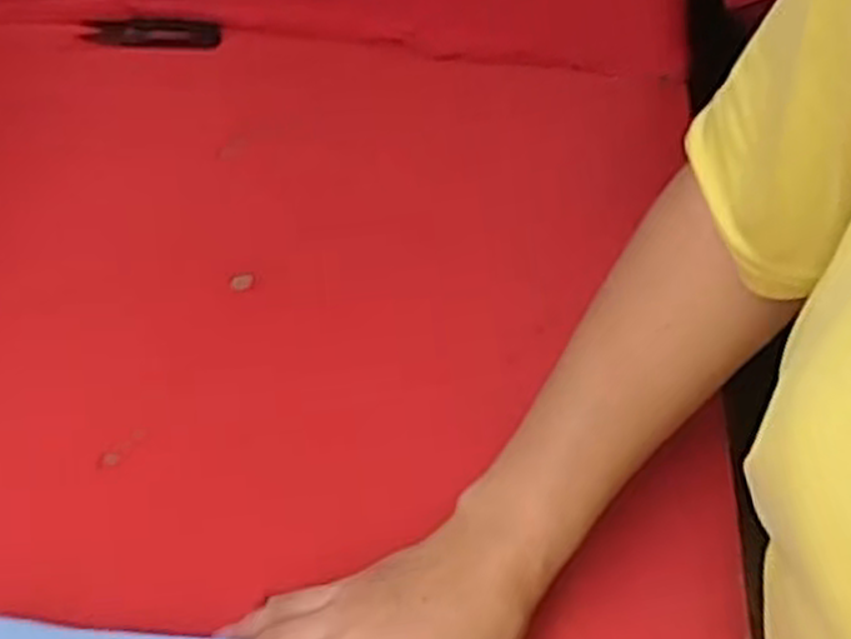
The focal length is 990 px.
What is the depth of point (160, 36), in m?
0.663
